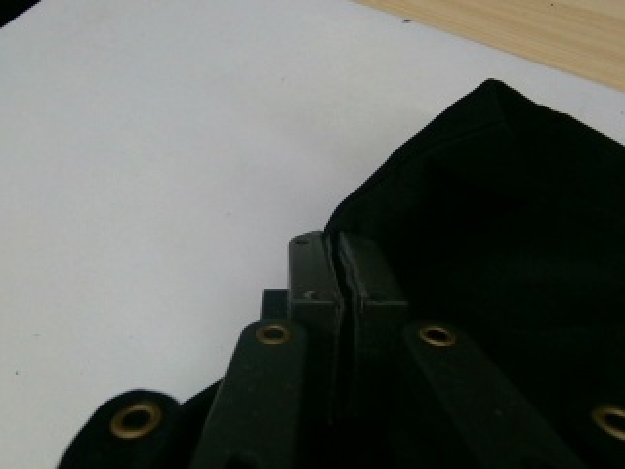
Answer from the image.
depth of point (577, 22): 22 cm
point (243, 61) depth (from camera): 20 cm
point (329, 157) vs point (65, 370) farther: Point (329, 157)
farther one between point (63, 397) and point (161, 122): Point (161, 122)
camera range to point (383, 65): 19 cm
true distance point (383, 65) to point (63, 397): 18 cm
